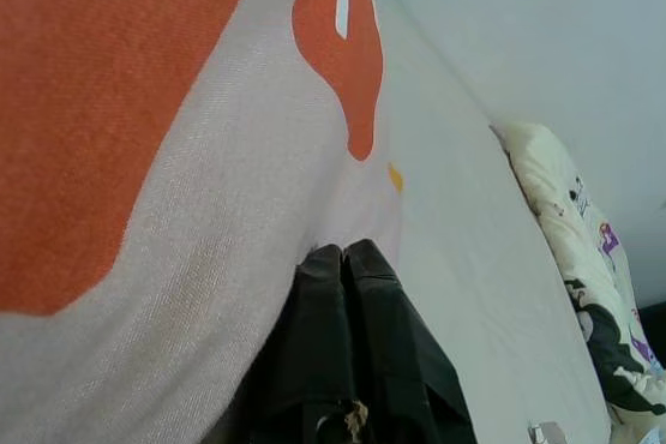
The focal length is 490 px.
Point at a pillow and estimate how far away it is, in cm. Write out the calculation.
Position in the image: (586, 244)
Opposite edges: (534, 124), (655, 425)
Apparent size = sqrt((655 - 534)^2 + (425 - 124)^2) = 324 px
Real size: about 58.2 cm
Distance = focal length * real size / apparent size = 490 * 58.2 / 324 = 88.0 cm
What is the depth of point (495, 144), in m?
0.942
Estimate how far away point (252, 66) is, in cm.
8.1
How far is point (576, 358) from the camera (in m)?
0.681
